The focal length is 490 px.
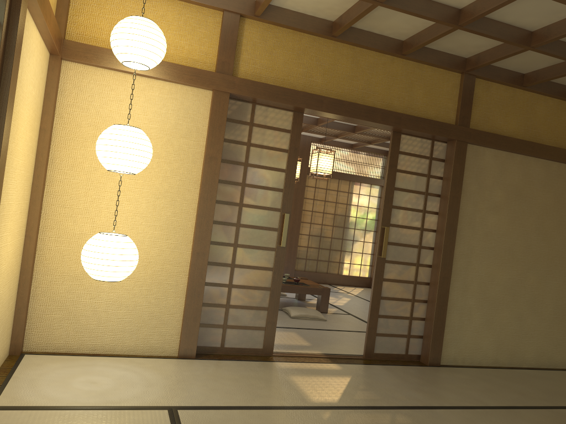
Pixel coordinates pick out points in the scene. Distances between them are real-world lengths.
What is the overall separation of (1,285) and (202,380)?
4.85ft

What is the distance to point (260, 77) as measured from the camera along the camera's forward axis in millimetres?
4225

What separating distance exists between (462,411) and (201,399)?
191 centimetres

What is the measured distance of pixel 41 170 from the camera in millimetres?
3614

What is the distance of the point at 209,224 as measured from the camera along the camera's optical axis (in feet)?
13.3

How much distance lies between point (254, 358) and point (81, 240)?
5.76ft

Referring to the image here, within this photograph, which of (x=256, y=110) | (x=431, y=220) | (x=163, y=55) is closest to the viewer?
(x=163, y=55)

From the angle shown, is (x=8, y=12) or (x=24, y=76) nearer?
(x=8, y=12)

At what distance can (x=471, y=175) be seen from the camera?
4.94 m

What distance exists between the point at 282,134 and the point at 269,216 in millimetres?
745

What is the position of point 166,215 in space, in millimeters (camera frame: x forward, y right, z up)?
(4005, -955, -25)

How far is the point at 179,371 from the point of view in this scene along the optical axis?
366cm

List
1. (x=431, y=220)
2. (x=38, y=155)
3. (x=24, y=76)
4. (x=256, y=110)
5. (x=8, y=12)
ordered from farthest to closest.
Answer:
(x=431, y=220), (x=256, y=110), (x=38, y=155), (x=24, y=76), (x=8, y=12)

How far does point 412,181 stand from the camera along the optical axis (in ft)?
16.0

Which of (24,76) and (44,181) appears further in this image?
(44,181)

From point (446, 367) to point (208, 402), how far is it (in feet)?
8.62

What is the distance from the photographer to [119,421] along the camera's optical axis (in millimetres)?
2720

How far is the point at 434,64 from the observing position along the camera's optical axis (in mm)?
4697

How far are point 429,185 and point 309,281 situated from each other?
9.90 ft

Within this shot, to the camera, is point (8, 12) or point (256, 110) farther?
point (256, 110)

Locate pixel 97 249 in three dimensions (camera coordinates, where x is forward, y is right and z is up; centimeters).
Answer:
(307, -116, -24)

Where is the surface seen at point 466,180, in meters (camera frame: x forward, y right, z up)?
(4.93, 1.85, 0.32)

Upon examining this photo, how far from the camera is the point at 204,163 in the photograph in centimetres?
404
